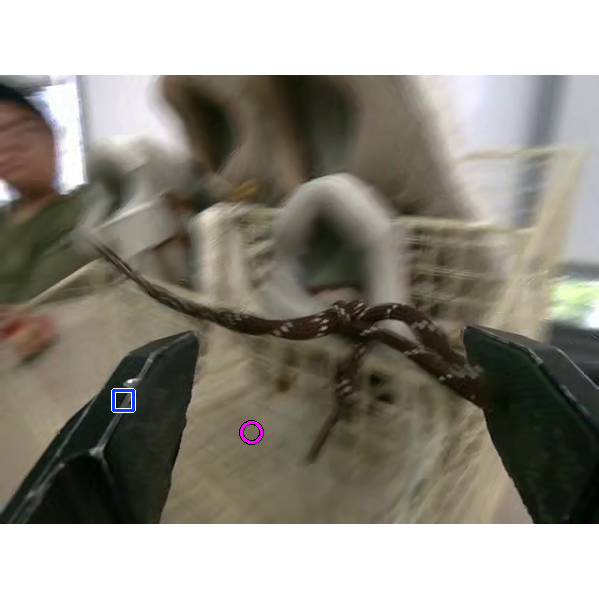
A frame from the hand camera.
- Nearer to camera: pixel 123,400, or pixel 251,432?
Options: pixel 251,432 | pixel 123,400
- pixel 123,400
